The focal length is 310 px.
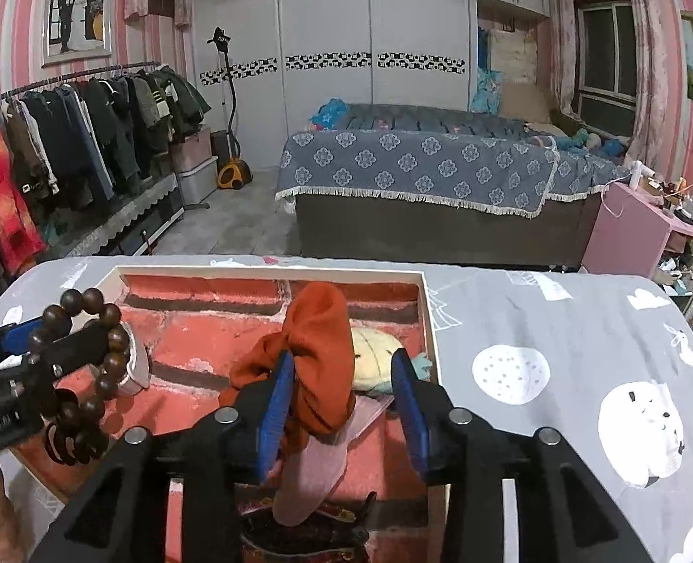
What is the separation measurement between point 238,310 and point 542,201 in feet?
4.918

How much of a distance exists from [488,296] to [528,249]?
145.1 cm

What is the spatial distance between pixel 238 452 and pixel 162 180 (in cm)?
249.0

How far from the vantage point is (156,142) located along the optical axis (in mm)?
1637

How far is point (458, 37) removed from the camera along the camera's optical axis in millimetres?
2226

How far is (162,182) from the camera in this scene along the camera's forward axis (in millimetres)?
1977

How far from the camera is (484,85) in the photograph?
8.187 feet

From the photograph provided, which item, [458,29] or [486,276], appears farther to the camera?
[458,29]

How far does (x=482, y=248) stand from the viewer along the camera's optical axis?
1455 mm

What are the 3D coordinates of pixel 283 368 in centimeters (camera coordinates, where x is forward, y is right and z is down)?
(10.5, -2.2, 3.1)

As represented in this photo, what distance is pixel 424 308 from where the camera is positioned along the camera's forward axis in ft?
0.745

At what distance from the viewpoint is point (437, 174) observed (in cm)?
123.9

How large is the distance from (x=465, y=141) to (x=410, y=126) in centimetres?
129.2

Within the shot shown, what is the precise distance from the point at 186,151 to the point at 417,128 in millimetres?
1949

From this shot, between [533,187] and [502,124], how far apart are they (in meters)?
1.718

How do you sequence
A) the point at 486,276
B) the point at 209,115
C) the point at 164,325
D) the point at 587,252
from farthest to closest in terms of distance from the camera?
1. the point at 209,115
2. the point at 587,252
3. the point at 486,276
4. the point at 164,325

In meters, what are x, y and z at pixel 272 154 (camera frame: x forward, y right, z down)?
(3.115, -0.806, -1.394)

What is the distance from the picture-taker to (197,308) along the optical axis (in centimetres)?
27.0

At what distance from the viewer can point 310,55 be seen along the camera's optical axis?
2485mm

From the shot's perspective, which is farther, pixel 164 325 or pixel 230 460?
pixel 164 325

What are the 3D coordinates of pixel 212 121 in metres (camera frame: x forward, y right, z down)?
(2.870, -1.475, -1.785)

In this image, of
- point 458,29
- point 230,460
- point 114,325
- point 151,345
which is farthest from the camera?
point 458,29
